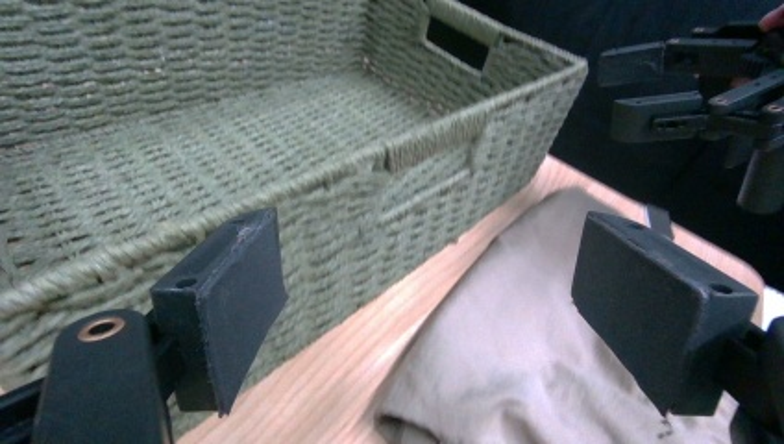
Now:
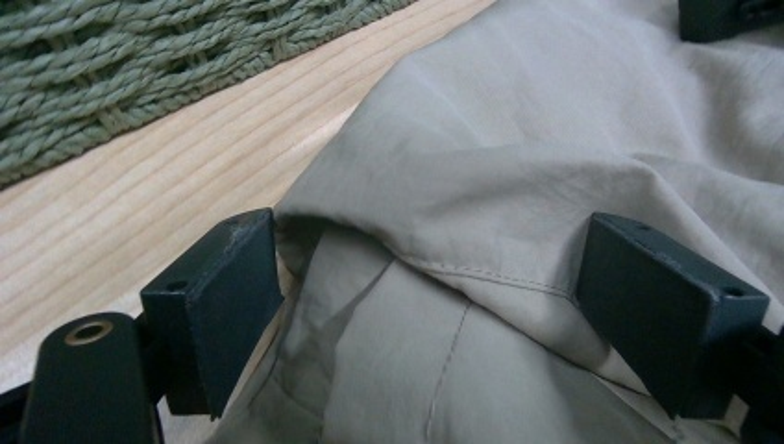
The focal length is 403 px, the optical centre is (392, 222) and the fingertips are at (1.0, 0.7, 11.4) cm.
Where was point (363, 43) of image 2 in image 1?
[402, 292]
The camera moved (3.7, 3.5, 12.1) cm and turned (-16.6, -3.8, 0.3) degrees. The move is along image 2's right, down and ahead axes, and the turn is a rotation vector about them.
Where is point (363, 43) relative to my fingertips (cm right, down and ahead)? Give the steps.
Match in image 1: (402, 292)
Lens distortion: small
Corrected for the turn = (402, 292) rotated by (16.6, 3.8, -0.3) degrees = (429, 174)
Shift in y = 174 - 43 = 131 px
Pixels from centre = 174 - 222 = -48 px
Depth = (focal length · move down - pixels from centre · move ahead) / shift = (403 · 3.5 - (-48) · 12.1) / 131 = (1410.5 - (-580.8)) / 131 = 1991.3 / 131 = 15.2 cm
Right of the camera = (x - centre x) · depth / focal length = (363 - 392) · 15.2 / 403 = -1.1 cm
Down from the camera = (y - centre y) · depth / focal length = (43 - 222) · 15.2 / 403 = -6.8 cm
From the fingertips = (right, down, depth) - fingertips = (-1.1, -6.8, 15.2) - (1.0, 0.7, 11.4) = (-2.1, -7.5, 3.8) cm
Between the fingers? no
